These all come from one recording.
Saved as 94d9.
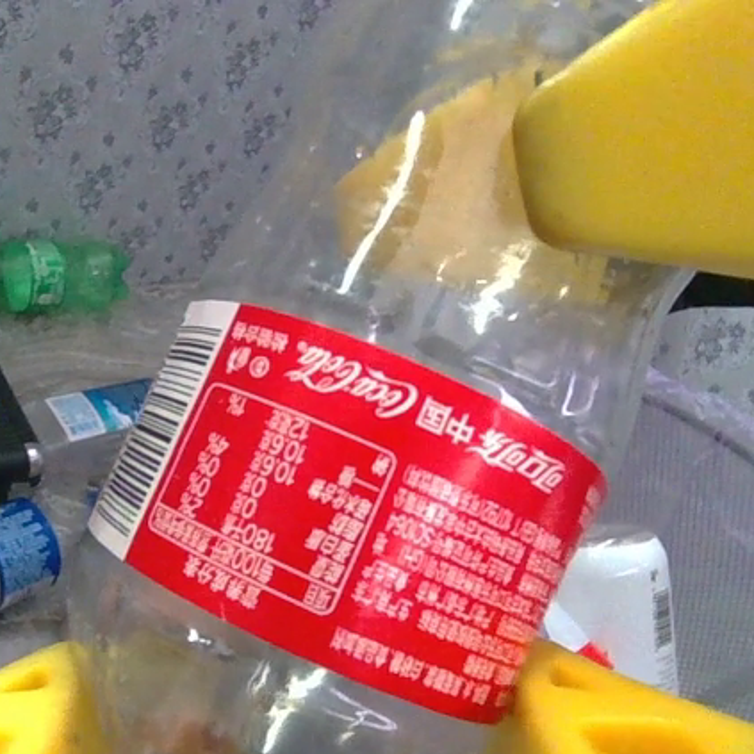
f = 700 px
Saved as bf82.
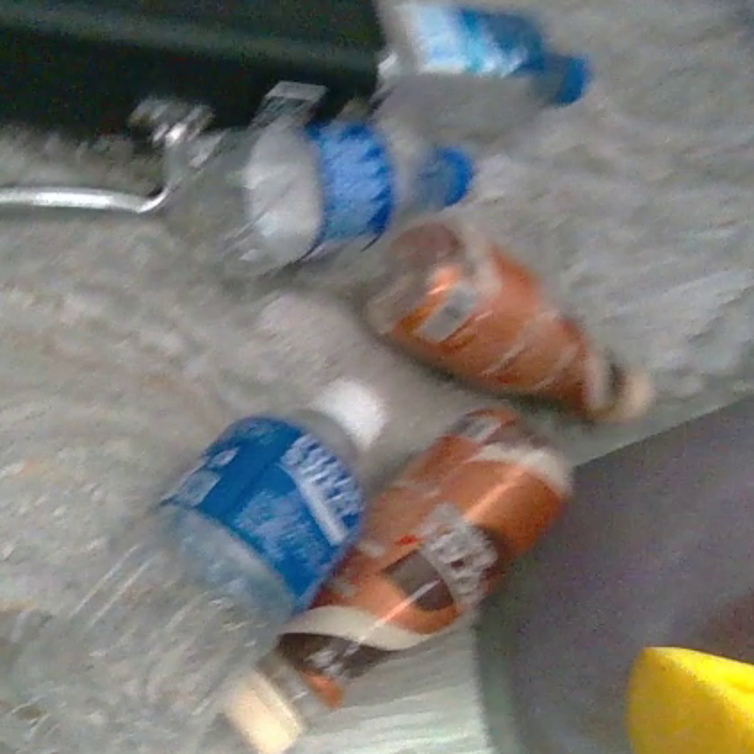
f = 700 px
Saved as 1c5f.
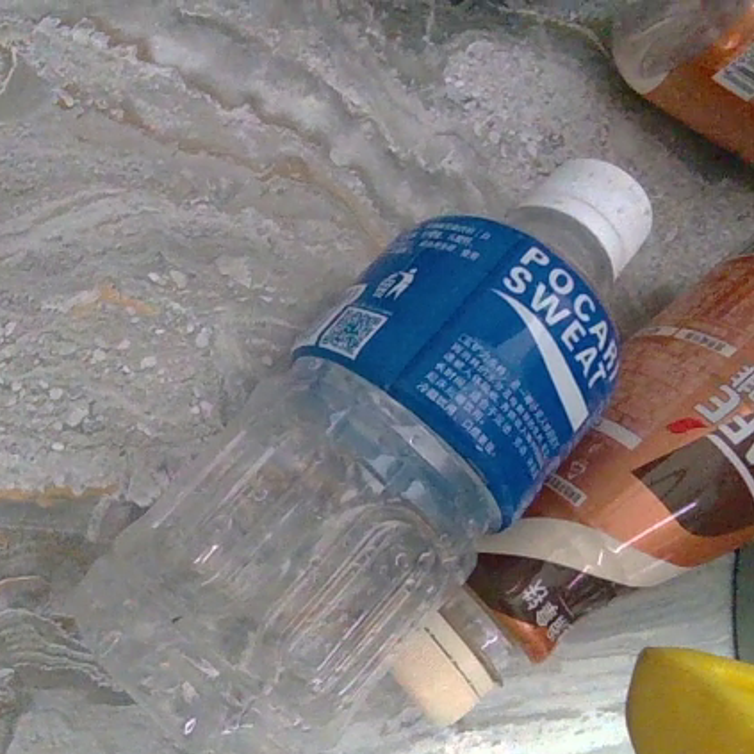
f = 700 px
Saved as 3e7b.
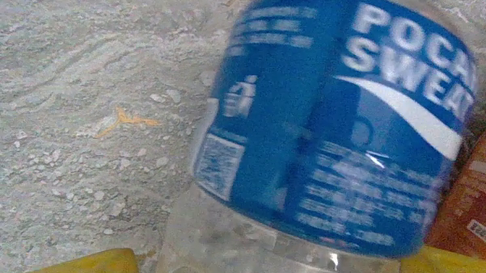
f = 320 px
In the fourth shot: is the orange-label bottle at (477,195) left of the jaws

Nope

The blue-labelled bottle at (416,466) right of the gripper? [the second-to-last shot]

Yep

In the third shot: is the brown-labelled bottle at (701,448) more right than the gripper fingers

Yep

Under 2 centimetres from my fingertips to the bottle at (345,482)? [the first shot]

Nope

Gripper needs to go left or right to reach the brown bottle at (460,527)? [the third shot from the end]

Easy: right.

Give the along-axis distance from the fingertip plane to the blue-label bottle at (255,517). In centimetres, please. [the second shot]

That'd be 12.3 centimetres.

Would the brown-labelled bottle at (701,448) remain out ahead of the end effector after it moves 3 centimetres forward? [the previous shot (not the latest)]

Yep

